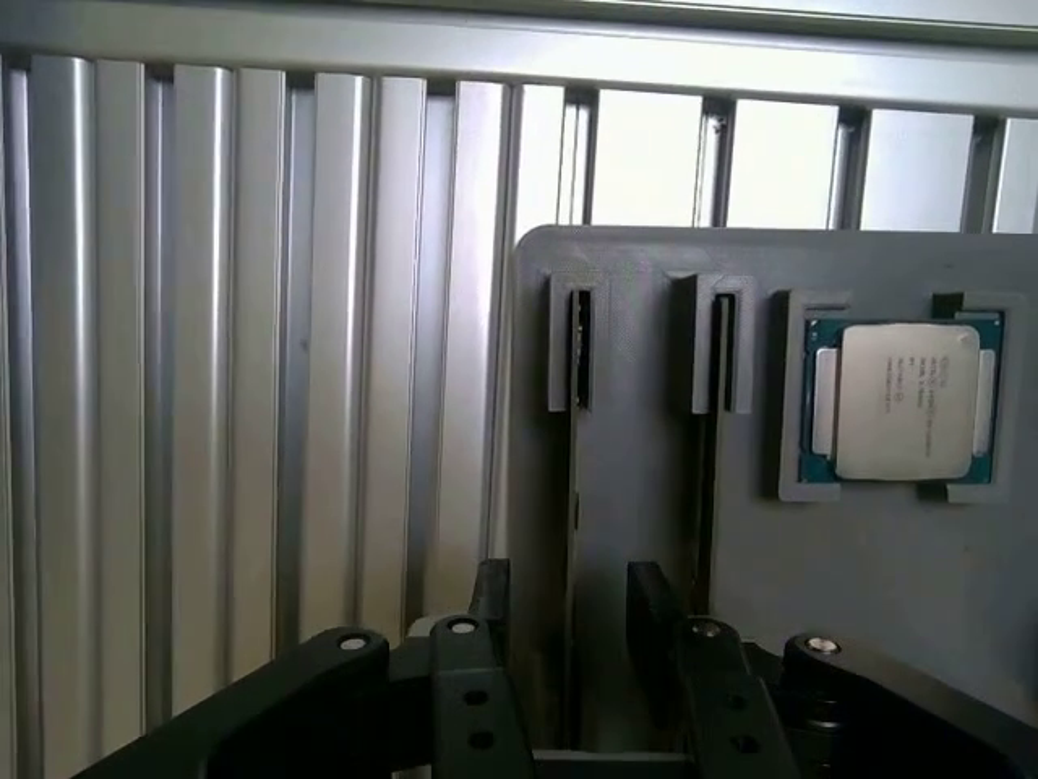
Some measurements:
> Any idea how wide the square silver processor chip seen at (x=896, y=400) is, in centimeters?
3.8
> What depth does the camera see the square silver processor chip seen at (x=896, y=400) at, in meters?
0.168
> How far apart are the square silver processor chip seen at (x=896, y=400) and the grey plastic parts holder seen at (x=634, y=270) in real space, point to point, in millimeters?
78
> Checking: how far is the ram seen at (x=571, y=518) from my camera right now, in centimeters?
18.0
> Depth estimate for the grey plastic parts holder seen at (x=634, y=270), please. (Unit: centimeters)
17.8
